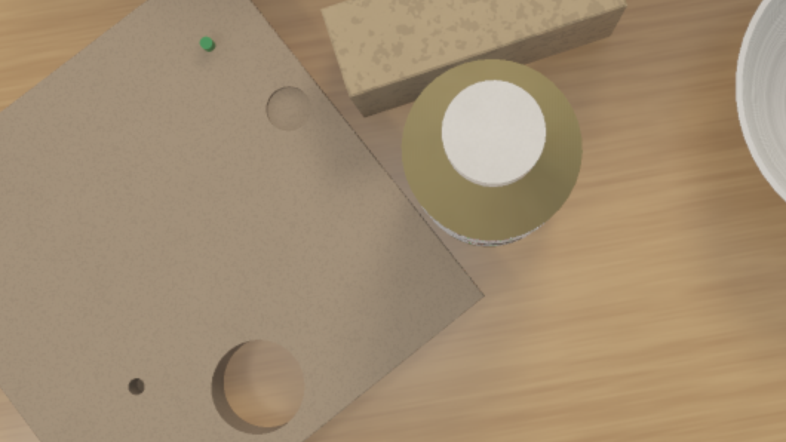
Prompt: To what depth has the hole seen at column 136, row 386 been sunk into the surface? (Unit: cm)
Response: 1.2 cm

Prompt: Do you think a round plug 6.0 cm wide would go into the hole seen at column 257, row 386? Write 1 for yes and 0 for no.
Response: 0

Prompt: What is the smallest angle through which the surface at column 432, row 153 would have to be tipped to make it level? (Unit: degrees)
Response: 61°

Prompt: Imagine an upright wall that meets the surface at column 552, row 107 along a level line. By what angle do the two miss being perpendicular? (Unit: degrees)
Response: 61°

